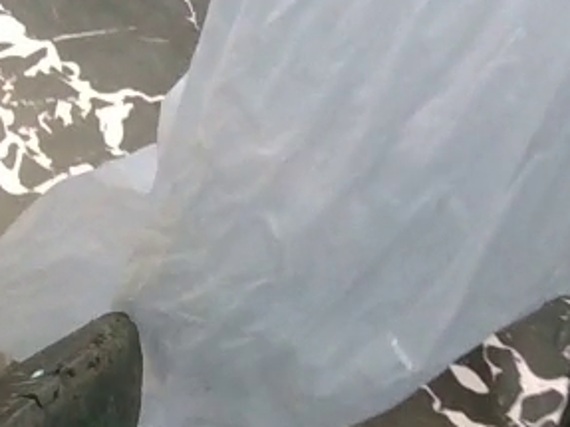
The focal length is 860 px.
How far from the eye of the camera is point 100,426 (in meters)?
0.130

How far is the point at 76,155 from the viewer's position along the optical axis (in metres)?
0.307

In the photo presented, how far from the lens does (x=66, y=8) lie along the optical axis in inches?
13.17

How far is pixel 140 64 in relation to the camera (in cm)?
32.9

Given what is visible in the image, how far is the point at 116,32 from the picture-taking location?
0.333 m

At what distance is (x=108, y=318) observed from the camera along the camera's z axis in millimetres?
145

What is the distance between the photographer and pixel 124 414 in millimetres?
142

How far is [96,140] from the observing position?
31.1 centimetres
